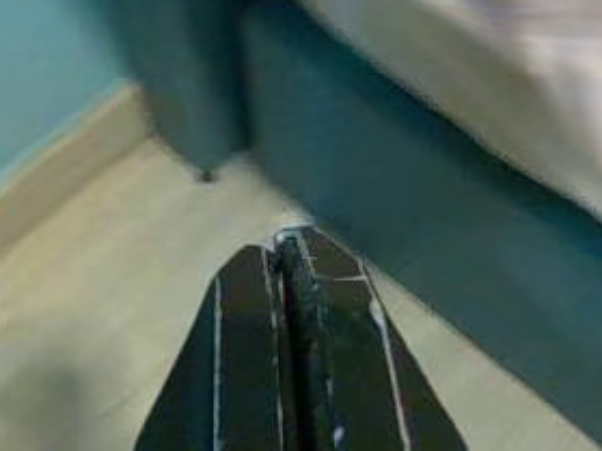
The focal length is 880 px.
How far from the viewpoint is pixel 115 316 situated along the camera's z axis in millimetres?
716

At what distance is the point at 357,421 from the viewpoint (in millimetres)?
73

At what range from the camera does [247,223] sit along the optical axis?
0.762m

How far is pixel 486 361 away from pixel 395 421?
2.043 ft

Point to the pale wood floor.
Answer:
(65, 376)

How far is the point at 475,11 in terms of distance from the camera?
33.4cm

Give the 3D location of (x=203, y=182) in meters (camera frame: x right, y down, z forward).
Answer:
(-0.086, -0.039, 0.781)

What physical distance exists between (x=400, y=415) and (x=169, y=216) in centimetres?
70.3

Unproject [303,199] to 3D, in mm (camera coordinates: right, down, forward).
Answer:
(1, -22, 734)

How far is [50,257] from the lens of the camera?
2.448ft

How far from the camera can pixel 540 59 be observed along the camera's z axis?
31.1cm

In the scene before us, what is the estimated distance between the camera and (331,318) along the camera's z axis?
8.1cm

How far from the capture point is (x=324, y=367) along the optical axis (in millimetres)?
77
